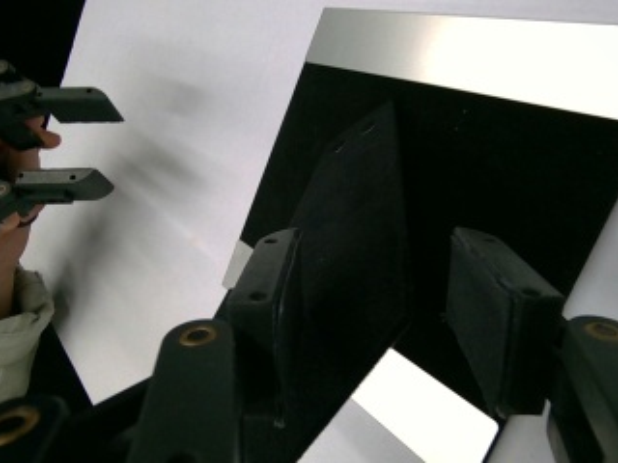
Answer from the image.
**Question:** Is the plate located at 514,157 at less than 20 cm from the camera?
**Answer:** yes

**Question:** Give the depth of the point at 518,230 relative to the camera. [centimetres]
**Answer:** 13.9 cm

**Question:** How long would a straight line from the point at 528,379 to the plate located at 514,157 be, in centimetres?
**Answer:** 9.5 cm

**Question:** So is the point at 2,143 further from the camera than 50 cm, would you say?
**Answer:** no

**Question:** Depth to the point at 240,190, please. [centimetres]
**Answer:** 24.6 cm

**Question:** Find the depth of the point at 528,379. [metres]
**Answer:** 0.070 m

